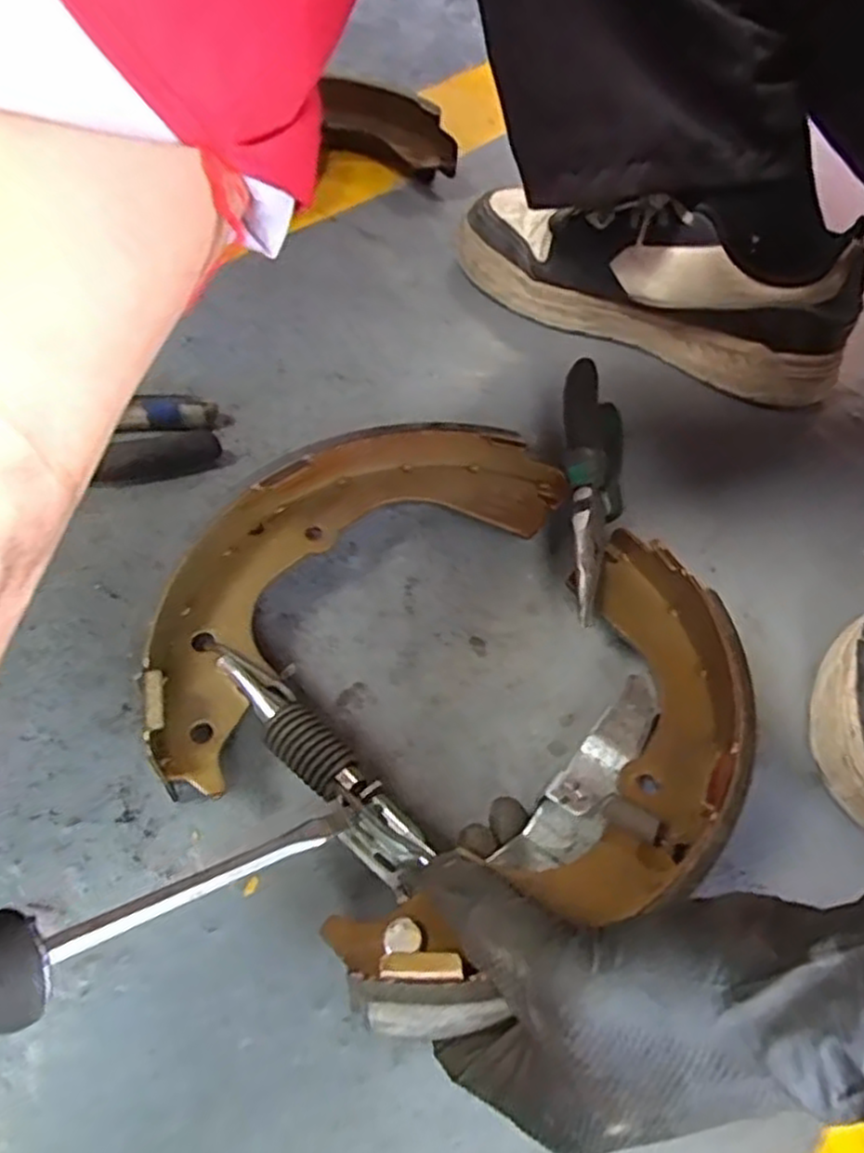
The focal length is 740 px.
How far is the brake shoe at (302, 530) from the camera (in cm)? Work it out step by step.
Edges: (147, 748), (520, 439)
Real span across the line of sight ~ 23.5 cm
Apparent span = sqrt((520 - 147)**2 + (748 - 439)**2) = 484 px
Distance from the camera = focal length * real span / apparent span = 740 * 23.5 / 484 = 35.9 cm
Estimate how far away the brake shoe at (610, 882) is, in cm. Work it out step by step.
Edges: (717, 596), (389, 1036)
Real span across the line of sight ~ 21.6 cm
Apparent span = sqrt((717 - 389)**2 + (1036 - 596)**2) = 549 px
Distance from the camera = focal length * real span / apparent span = 740 * 21.6 / 549 = 29.1 cm
